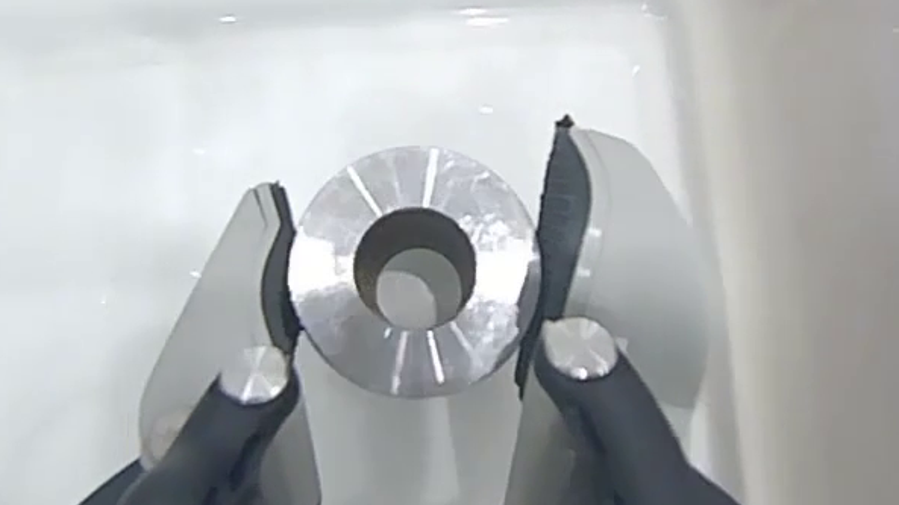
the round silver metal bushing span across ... 36mm
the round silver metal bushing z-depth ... 106mm
